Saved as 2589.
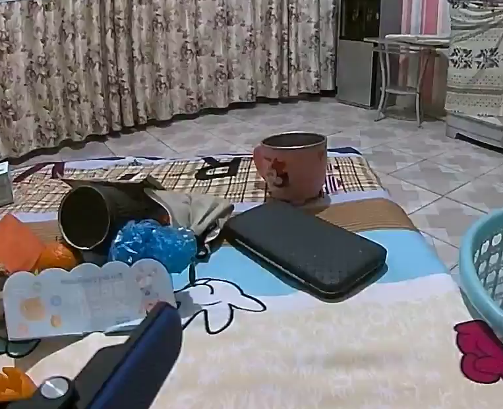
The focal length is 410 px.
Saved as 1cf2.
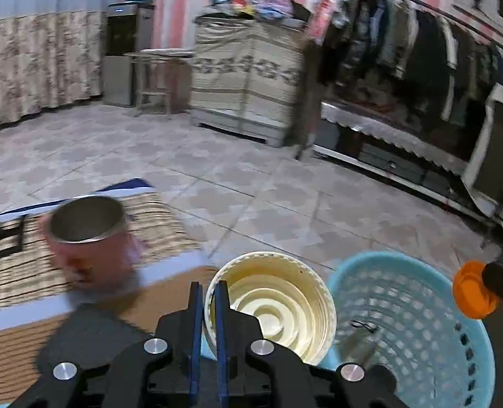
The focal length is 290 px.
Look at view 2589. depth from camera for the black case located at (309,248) 0.36m.
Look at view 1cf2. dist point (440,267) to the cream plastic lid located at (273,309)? 1.48m.
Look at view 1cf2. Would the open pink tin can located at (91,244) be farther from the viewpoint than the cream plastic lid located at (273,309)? Yes.
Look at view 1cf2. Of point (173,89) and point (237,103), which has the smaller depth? Point (237,103).
